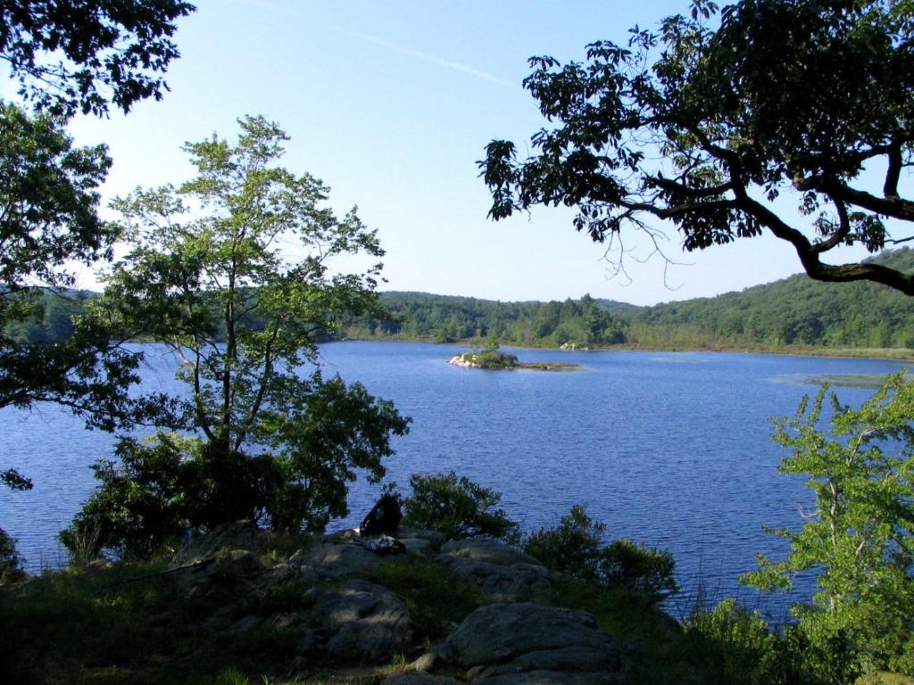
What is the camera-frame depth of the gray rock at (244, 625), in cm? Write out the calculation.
Edges: (230, 634), (260, 617)
Real span parallel to the image plane ≈ 29.4 cm
Span in the image = √((260 - 230)² + (634 - 617)²) = 34 px
Focal length ≈ 730 px
Distance from the camera = focal length · real span / span in the image = 730 · 29.4 / 34 = 631.2 cm
